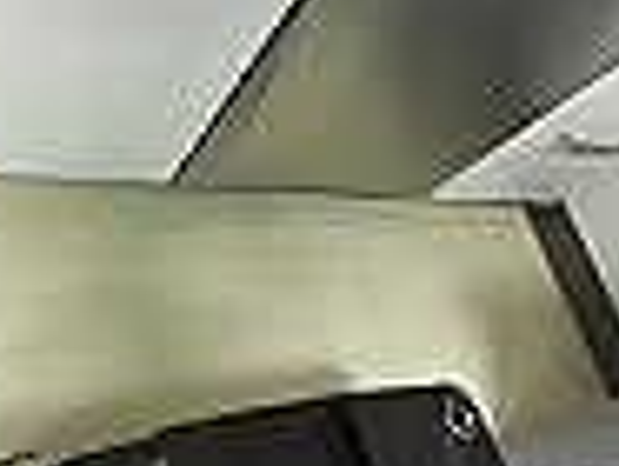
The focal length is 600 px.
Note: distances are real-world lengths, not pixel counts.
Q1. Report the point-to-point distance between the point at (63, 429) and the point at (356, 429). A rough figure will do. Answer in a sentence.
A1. The point at (356, 429) lies at a distance from the point at (63, 429) of about 423 millimetres.

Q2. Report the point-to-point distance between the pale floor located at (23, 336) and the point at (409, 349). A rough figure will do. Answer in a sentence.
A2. The point at (409, 349) lies at a distance from the pale floor located at (23, 336) of about 762 millimetres.

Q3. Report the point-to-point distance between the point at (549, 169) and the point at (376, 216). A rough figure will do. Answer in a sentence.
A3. The point at (376, 216) lies at a distance from the point at (549, 169) of about 392 millimetres.

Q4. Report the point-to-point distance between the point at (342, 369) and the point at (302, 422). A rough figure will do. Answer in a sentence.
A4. The point at (302, 422) lies at a distance from the point at (342, 369) of about 375 millimetres.

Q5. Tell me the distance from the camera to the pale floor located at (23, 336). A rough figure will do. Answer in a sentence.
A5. Measured from the camera, the pale floor located at (23, 336) is 873 millimetres away.

